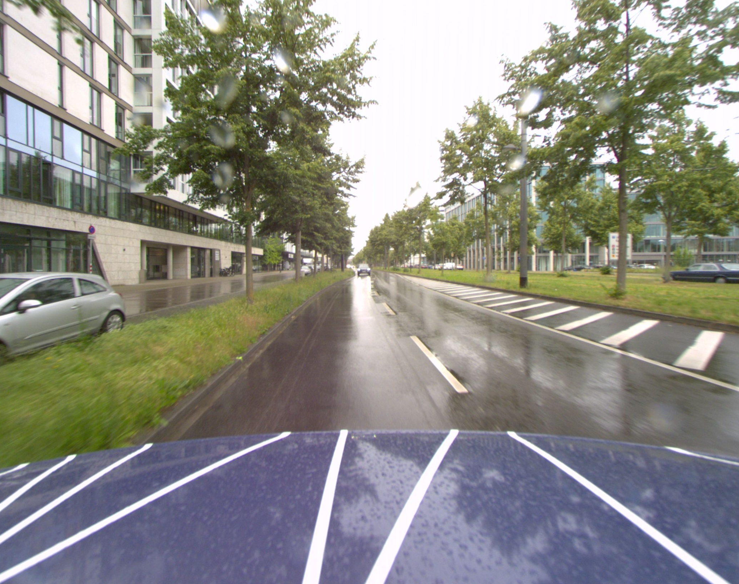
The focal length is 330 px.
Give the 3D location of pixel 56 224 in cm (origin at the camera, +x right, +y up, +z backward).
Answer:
(-1734, 371, -1650)

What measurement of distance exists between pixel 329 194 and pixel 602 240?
39.3m

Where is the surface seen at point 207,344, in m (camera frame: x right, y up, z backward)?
(-2.80, -0.90, -5.49)

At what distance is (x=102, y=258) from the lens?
20013 mm

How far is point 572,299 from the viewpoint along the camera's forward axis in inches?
543

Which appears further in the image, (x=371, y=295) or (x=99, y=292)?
(x=371, y=295)

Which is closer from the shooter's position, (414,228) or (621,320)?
(621,320)

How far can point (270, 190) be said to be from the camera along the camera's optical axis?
10585mm

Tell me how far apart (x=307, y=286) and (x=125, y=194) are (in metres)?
16.6

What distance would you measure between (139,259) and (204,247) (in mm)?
11928

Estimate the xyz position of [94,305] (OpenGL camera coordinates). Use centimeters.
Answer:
(-541, -27, -603)

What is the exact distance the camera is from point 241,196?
410 inches

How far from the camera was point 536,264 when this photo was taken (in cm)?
7890

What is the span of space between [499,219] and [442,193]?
22697 millimetres

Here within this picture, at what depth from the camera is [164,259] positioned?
31.9m

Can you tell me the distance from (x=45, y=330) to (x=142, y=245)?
25.0 m

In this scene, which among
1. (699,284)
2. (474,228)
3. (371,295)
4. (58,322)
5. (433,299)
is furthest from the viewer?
(474,228)

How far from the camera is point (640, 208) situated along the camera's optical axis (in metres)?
21.9

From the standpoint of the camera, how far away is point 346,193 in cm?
1909

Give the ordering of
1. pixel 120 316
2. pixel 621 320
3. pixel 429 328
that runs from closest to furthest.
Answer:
pixel 120 316 → pixel 429 328 → pixel 621 320

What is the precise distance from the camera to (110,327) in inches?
254

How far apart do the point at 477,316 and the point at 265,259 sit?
5868cm

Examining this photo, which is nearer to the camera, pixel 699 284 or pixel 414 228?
pixel 699 284
